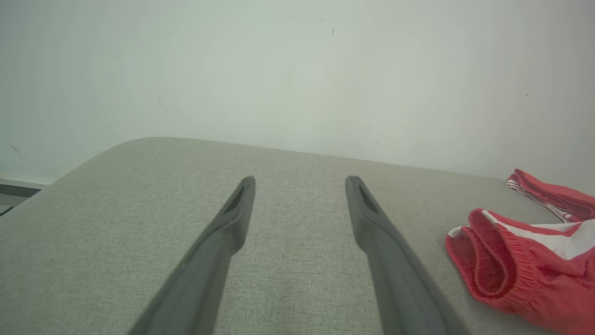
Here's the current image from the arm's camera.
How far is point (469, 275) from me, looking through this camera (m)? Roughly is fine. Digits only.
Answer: 0.23
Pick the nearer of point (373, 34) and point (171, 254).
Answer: point (171, 254)
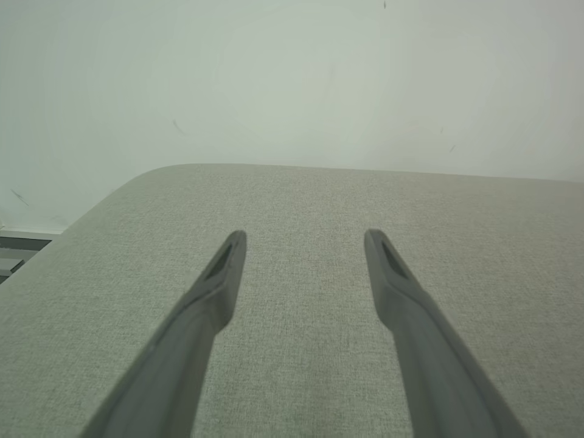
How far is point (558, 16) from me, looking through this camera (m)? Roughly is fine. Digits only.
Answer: 0.49
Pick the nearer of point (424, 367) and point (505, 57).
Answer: point (424, 367)
